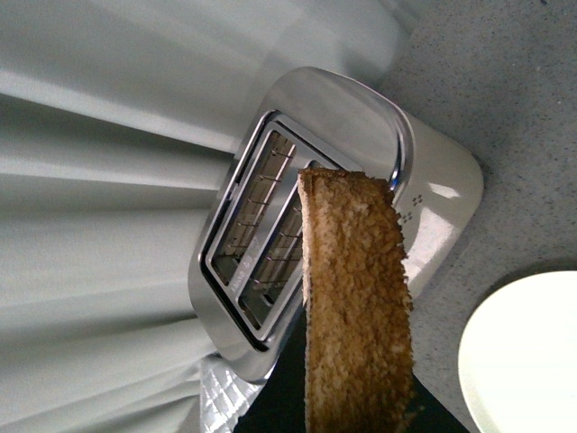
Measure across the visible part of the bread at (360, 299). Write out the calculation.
Physical size: about 1.9 cm
Opposite edges: (306, 301), (409, 298)
Size in pixels = sqrt((409 - 306)^2 + (301 - 298)^2) = 103 px
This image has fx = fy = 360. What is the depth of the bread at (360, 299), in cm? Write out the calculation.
Distance from the camera = focal length * physical size / size in pixels = 360 * 1.9 / 103 = 6.6 cm
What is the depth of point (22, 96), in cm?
25.6
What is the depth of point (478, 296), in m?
0.35
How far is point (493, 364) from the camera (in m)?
0.33
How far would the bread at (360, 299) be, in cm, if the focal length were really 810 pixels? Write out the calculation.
Distance from the camera = focal length * physical size / size in pixels = 810 * 1.9 / 103 = 14.9 cm
